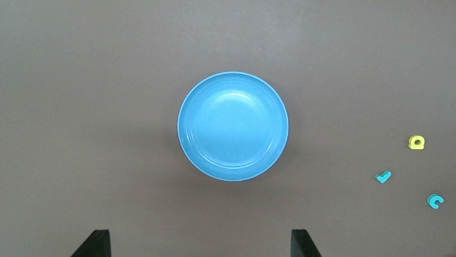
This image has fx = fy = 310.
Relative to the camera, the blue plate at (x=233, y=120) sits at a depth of 563 millimetres.
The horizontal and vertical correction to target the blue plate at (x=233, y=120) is 32 millimetres right and 27 millimetres up.
